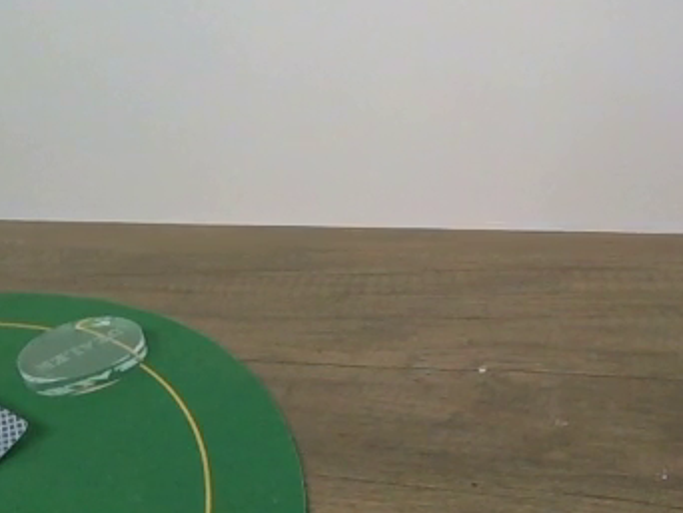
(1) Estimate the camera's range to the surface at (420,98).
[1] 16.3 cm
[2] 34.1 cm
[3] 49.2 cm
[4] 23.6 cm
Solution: 3
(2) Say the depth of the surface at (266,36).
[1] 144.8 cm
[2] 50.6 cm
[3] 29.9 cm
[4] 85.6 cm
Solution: 2
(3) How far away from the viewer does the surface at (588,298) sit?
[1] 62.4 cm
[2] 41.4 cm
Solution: 2
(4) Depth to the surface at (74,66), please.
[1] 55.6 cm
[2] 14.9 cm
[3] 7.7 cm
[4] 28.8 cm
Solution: 1
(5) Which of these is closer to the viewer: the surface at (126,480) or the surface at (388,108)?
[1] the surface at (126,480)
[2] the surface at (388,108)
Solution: 1
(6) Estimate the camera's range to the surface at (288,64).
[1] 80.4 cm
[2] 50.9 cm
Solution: 2
